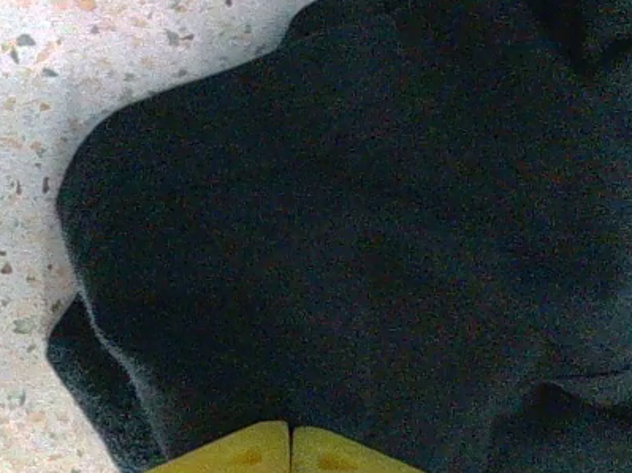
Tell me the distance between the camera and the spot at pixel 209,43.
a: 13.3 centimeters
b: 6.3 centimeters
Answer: a
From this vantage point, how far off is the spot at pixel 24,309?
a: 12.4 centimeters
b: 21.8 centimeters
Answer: a
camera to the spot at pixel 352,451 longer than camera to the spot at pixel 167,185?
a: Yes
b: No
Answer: b
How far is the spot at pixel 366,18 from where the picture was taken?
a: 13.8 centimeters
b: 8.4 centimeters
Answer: a
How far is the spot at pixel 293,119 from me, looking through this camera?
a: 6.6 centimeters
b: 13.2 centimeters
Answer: b
